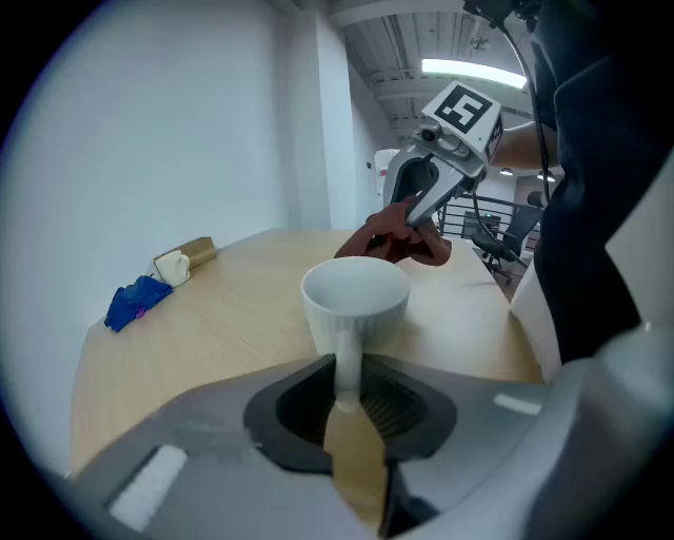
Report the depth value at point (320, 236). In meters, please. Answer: 0.634 meters
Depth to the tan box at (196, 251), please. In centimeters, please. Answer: 49.5 centimeters
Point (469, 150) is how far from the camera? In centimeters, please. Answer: 12.3 centimeters
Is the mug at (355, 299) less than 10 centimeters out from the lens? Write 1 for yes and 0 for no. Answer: 0
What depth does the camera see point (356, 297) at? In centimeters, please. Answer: 14.8 centimeters
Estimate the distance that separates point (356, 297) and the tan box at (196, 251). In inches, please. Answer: 26.7 inches
